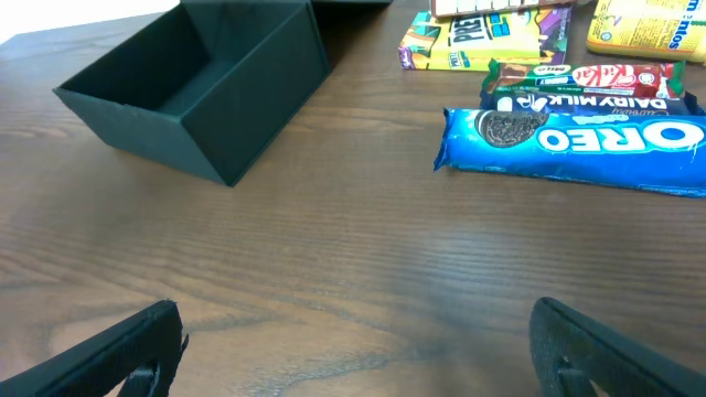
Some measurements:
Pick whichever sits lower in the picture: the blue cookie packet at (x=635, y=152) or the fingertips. the fingertips
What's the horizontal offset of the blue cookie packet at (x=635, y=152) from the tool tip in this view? right by 17.1 cm
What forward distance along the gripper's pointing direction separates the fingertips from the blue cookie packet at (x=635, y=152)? 13.4 cm
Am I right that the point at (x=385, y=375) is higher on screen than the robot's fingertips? no
